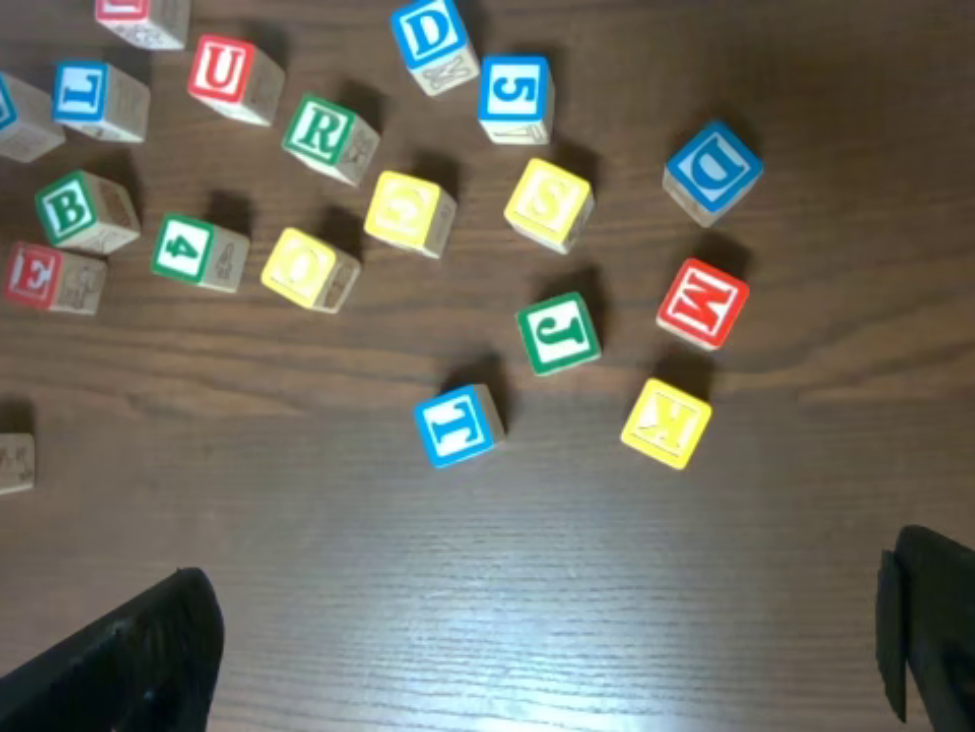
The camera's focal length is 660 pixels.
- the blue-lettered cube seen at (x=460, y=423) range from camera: 29.6 cm
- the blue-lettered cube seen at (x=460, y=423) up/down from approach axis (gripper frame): down 7.7 cm
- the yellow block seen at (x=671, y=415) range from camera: 28.2 cm
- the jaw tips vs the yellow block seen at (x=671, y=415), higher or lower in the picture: lower
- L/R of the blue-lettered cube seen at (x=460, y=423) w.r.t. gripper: left
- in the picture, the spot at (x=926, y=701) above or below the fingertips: below
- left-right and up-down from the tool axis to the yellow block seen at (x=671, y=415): right 5.8 cm and down 6.6 cm
